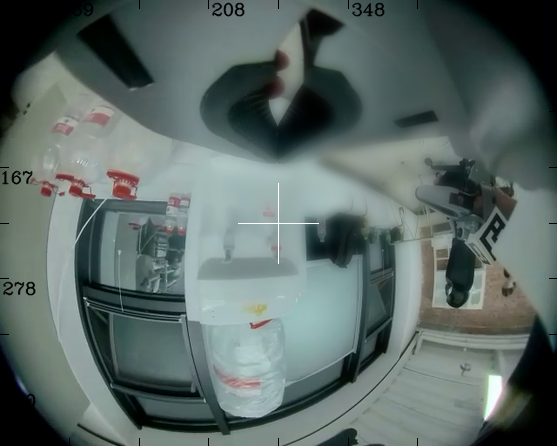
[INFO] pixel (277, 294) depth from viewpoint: 0.299 metres
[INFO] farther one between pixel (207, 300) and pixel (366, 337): pixel (366, 337)
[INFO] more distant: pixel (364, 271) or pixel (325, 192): pixel (364, 271)
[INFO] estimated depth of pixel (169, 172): 0.484 metres
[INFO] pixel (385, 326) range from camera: 1.414 metres
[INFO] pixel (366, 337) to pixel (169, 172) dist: 2.472 metres
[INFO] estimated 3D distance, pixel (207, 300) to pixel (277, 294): 0.159 metres
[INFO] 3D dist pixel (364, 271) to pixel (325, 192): 1.163 metres
